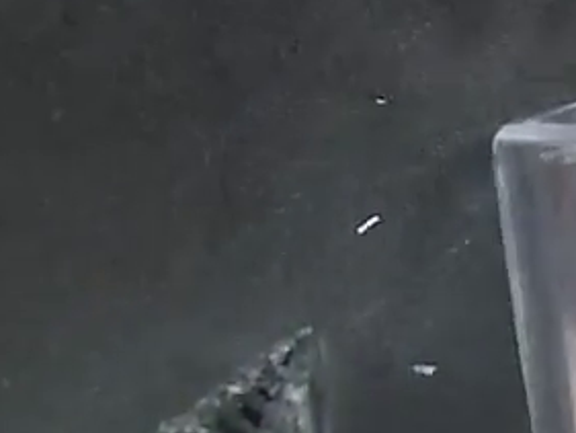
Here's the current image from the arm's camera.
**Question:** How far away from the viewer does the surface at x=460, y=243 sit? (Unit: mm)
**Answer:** 157 mm

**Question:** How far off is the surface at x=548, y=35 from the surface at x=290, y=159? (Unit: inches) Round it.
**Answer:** 2 in

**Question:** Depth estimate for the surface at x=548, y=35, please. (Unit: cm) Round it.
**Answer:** 15 cm

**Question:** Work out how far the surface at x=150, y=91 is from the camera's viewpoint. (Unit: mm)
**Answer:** 153 mm

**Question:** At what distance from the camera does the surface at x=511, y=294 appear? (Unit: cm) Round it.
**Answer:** 16 cm

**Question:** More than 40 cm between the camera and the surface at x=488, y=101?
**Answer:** no

